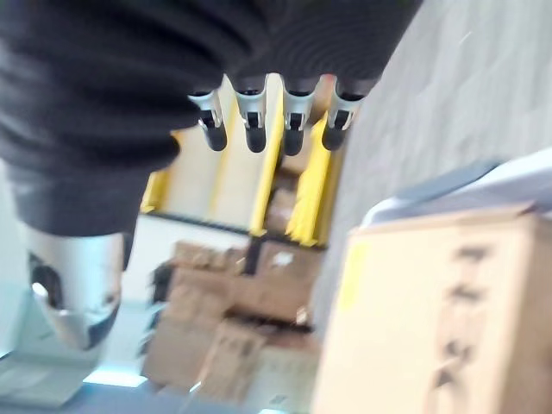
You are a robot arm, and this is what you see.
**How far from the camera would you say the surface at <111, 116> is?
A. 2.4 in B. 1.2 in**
A.

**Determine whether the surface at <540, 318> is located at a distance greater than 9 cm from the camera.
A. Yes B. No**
A.

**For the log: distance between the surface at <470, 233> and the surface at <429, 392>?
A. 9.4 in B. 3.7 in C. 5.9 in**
C.

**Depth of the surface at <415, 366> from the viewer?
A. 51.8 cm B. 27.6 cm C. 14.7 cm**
B.

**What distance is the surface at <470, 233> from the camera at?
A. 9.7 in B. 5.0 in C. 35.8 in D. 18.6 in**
A.

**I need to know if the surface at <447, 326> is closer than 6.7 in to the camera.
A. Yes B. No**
B.

